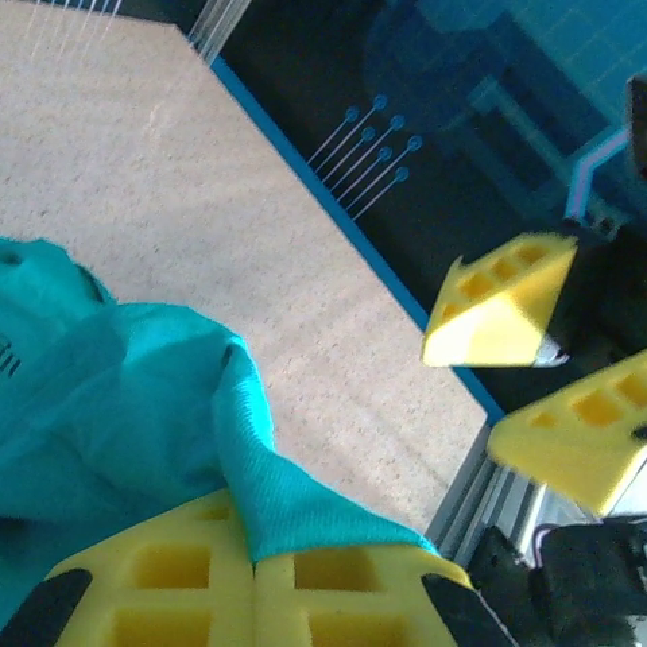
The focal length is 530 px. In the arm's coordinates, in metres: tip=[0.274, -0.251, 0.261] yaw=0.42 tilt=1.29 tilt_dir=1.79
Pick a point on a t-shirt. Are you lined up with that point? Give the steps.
T-shirt: pixel (275, 492)
Spot straight below the gripper: below the image
Offset right in the image ≈ -0.009 m
Offset up in the image ≈ -0.005 m (measured parallel to the ground, though from here the point appears above the landing spot)
Image right, in the arm's axes = (cos(yaw), sin(yaw)) = (cos(0.42), sin(0.42)) = (0.913, 0.408)
Image up, in the arm's axes = (-sin(yaw), cos(yaw)) = (-0.408, 0.913)
Move = offset right * image right + offset up * image up = -0.009 * (0.913, 0.408) + (-0.005) * (-0.408, 0.913) = (-0.006, -0.008) m
New position = tip + move = (0.274, -0.251) + (-0.006, -0.008) = (0.268, -0.259) m
Distance to move = sqrt((-0.006)^2 + (-0.008)^2) = 0.010 m
Lined up (within 0.02 m)? 0.010 < 0.02, so yes
